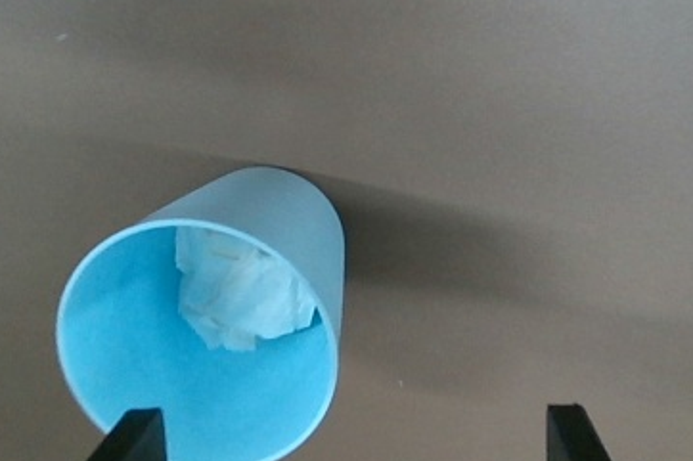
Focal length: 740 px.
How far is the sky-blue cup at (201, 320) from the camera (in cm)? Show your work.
True size ≈ 7.9 cm
Endpoints: (58, 320), (339, 320)
Apparent size = 339 − 58 = 281 px
Depth = focal length × true size / apparent size = 740 × 7.9 / 281 = 20.8 cm
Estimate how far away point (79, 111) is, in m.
0.27
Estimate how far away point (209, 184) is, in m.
0.26
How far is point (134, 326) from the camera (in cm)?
23.9
